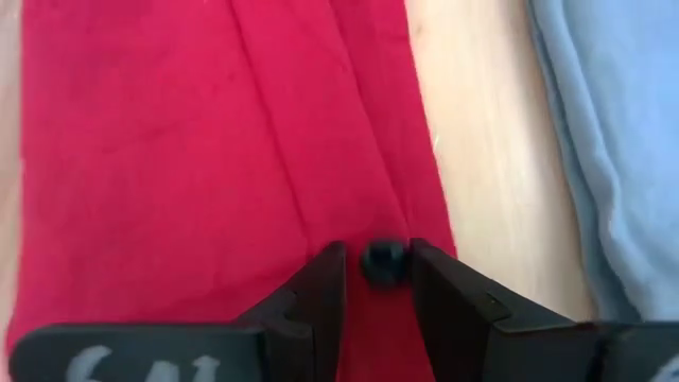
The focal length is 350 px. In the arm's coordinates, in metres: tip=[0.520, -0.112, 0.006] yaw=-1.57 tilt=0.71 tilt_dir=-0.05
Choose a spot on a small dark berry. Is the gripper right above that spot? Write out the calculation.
Small dark berry: at (384, 260)
Spot straight below the gripper: (374, 254)
Error right in the picture: about 0.003 m
Error up in the picture: about -0.002 m
Picture right, in the arm's axes = (cos(yaw), sin(yaw)) = (cos(-1.57), sin(-1.57)) = (0.001, -1.000)
Picture up, in the arm's axes = (-sin(yaw), cos(yaw)) = (1.000, 0.001)
Move = error right * picture right + error up * picture up = 0.003 * (0.001, -1.000) + (-0.002) * (1.000, 0.001) = (-0.002, -0.003) m
Target = tip + move = (0.520, -0.112) + (-0.002, -0.003) = (0.518, -0.115) m
Distance to move = sqrt((-0.002)^2 + (-0.003)^2) = 0.004 m
Lined up (within 0.02 m)? 0.004 < 0.02, so yes
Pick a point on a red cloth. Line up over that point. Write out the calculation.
Red cloth: at (213, 139)
Spot straight below the gripper: (374, 254)
Error right in the picture: about -0.054 m
Error up in the picture: about 0.038 m
Picture right, in the arm's axes = (cos(yaw), sin(yaw)) = (cos(-1.57), sin(-1.57)) = (0.001, -1.000)
Picture up, in the arm's axes = (-sin(yaw), cos(yaw)) = (1.000, 0.001)
Move = error right * picture right + error up * picture up = -0.054 * (0.001, -1.000) + 0.038 * (1.000, 0.001) = (0.038, 0.054) m
Target = tip + move = (0.520, -0.112) + (0.038, 0.054) = (0.558, -0.058) m
Distance to move = sqrt(0.038^2 + 0.054^2) = 0.066 m
Lined up before moving (within 0.02 m)? 0.066 >= 0.02, so no
